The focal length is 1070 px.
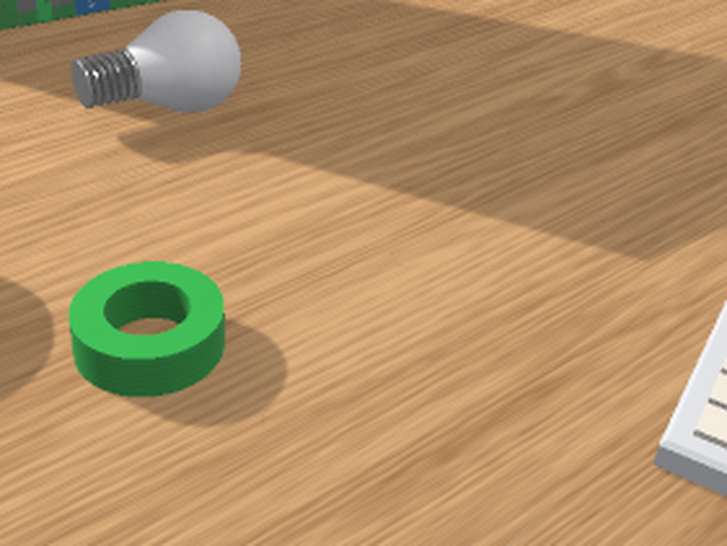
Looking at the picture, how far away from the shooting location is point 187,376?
0.405 metres

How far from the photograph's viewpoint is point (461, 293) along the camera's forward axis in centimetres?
46.2

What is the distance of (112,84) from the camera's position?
0.529 m

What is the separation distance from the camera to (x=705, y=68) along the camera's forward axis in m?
0.652

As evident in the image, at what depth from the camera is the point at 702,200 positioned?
53.2 cm
